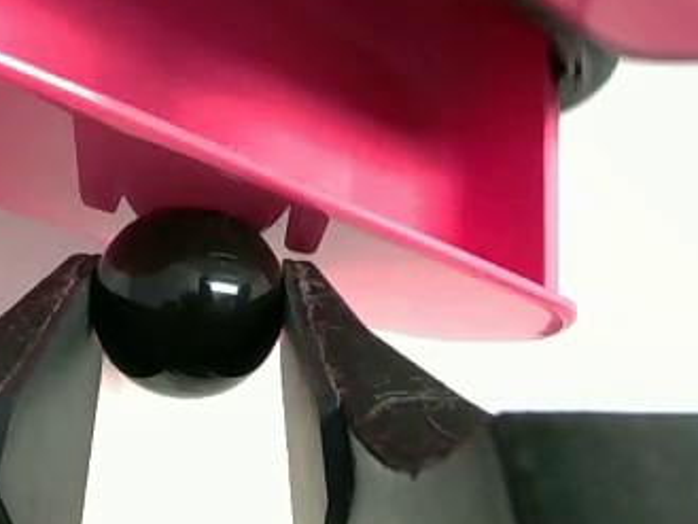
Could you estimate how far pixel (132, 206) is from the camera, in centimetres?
14cm.
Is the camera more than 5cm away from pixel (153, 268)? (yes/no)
Yes.
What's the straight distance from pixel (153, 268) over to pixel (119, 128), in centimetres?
2cm.
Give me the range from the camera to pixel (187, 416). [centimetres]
22cm.
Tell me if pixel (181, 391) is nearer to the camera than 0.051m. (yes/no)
No.
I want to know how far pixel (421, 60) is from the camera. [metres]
0.21m.
